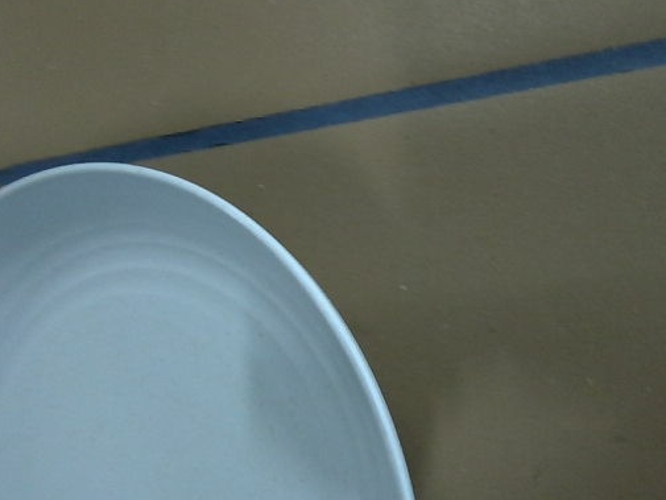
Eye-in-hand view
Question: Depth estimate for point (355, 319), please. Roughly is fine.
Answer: It's about 0.25 m away.

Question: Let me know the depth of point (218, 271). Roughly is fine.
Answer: Maybe 0.22 m.

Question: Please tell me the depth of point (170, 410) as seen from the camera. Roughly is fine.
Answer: Approximately 0.21 m.

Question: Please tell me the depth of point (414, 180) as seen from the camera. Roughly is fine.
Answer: The depth is 0.25 m.

